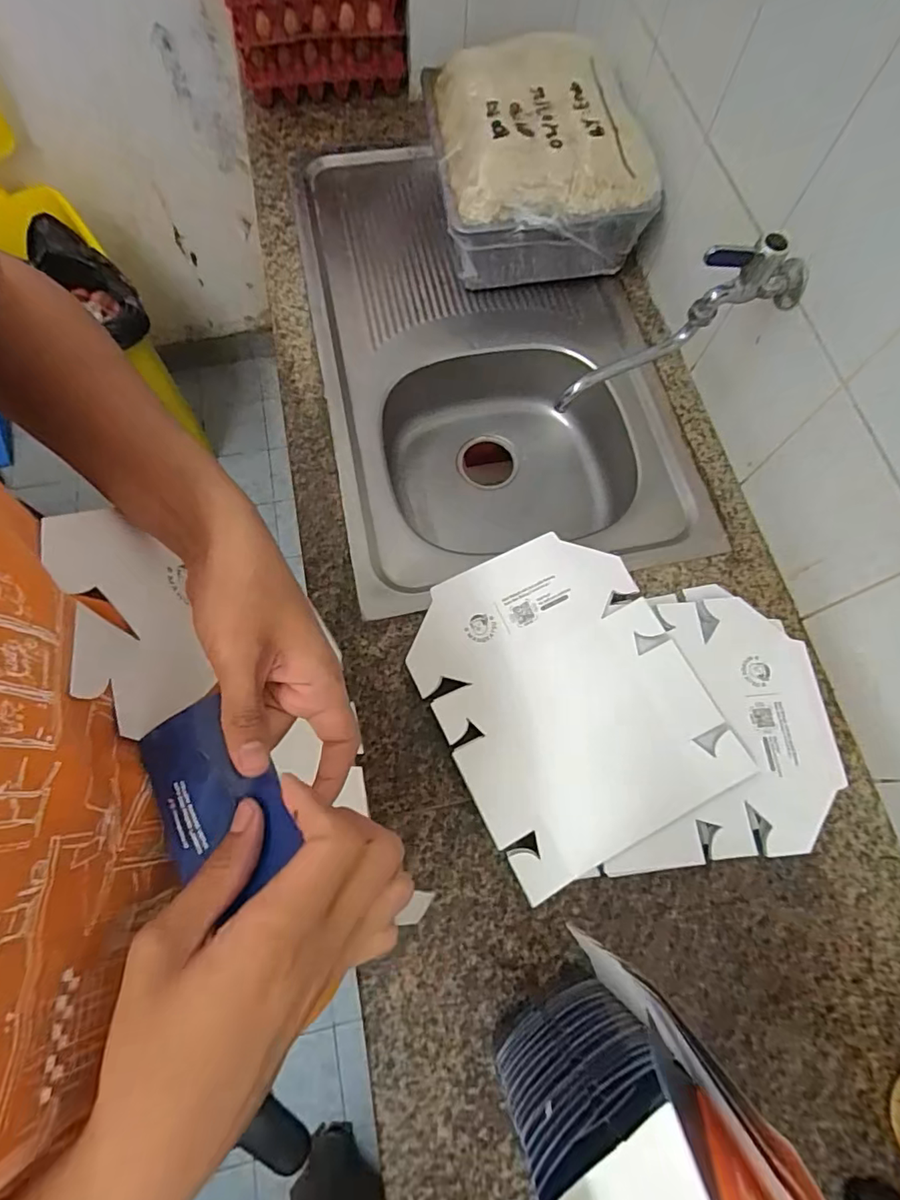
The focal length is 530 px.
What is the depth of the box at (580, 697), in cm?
59.9
